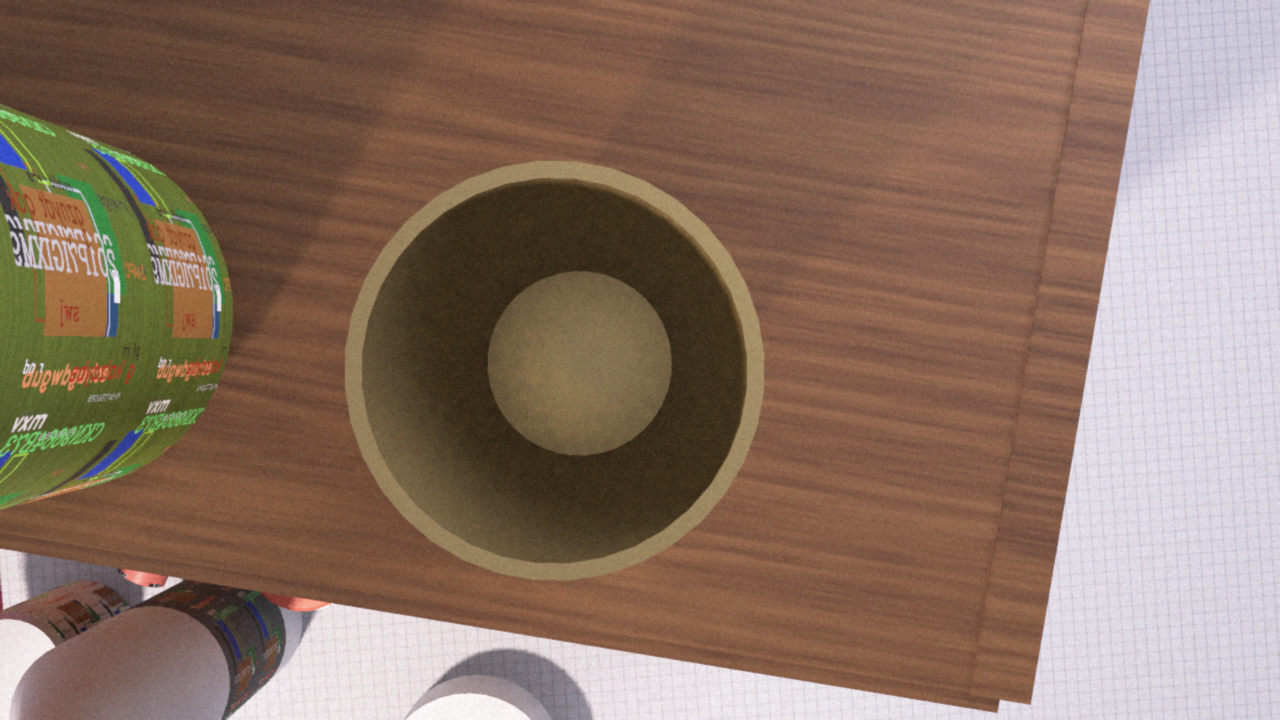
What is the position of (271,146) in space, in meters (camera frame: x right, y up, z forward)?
(-0.092, 0.053, 0.317)

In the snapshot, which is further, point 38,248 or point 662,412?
point 662,412

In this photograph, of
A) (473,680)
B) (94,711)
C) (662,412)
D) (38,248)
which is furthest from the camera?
(473,680)

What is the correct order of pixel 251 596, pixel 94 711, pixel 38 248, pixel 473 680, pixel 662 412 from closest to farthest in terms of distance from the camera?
1. pixel 38 248
2. pixel 662 412
3. pixel 94 711
4. pixel 251 596
5. pixel 473 680

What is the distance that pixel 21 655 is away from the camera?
77.1 cm

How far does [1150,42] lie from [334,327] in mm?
734

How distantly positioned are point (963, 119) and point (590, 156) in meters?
0.093

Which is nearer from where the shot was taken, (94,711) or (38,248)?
(38,248)

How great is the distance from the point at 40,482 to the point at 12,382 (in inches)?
1.93

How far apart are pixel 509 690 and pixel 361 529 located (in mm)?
573

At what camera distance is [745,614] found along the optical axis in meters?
0.318

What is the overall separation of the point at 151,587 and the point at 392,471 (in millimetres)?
734

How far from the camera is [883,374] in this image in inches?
12.51

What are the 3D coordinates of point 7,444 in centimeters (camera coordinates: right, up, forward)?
(-10.7, -1.4, 21.6)

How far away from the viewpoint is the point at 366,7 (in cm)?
31.7

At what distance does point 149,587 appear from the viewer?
881 mm

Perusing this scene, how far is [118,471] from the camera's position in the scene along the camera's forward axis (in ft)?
0.971

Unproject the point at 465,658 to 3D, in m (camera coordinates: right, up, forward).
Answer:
(-0.121, -0.207, 0.881)

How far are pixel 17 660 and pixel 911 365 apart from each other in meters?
0.661

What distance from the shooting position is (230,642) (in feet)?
2.433

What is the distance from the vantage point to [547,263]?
0.298m

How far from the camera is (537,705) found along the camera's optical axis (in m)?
0.872

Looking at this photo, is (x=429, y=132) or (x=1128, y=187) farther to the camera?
(x=1128, y=187)
